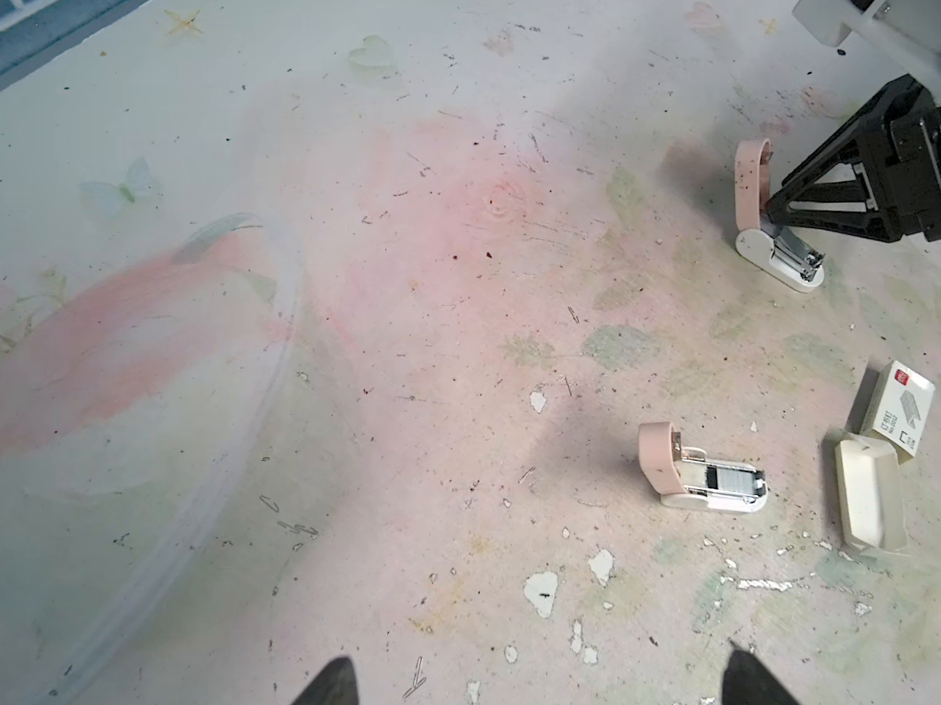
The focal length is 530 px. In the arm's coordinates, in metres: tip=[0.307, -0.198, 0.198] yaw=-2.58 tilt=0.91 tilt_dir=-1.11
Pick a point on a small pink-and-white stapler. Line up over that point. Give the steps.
Small pink-and-white stapler: pixel (755, 184)
Where the gripper would land: (483, 649)
Error right in the picture ≈ 0.162 m
Error up in the picture ≈ 0.249 m
Picture right, in the arm's axes = (cos(yaw), sin(yaw)) = (cos(-2.58), sin(-2.58)) = (-0.846, -0.533)
Picture up, in the arm's axes = (-sin(yaw), cos(yaw)) = (0.533, -0.846)
Move = error right · picture right + error up · picture up = 0.162 · (-0.846, -0.533) + 0.249 · (0.533, -0.846) = (-0.004, -0.297) m
New position = tip + move = (0.307, -0.198) + (-0.004, -0.297) = (0.303, -0.495) m
Length of the move = √((-0.004)² + (-0.297)²) = 0.297 m
Lined up before the move (within 0.02 m)? 0.297 ≥ 0.02, so no
